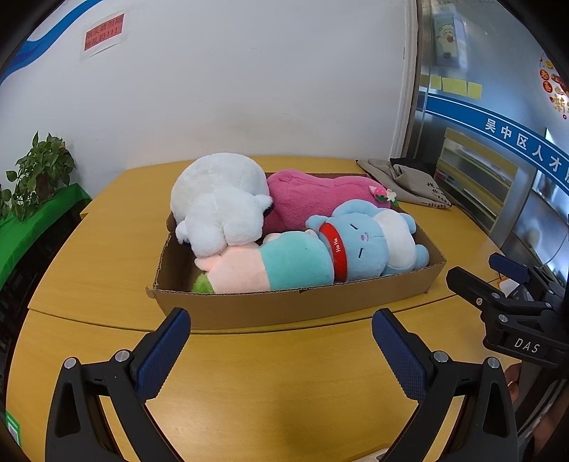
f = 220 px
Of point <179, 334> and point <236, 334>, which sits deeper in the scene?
Point <236, 334> lies farther out.
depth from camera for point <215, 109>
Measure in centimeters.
I'd estimate 73.8 cm.
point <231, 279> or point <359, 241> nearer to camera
Point <231, 279> is closer to the camera.
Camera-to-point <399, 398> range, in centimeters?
Looks like 20.6 cm.
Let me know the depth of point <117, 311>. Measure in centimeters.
The depth is 28.1 cm.
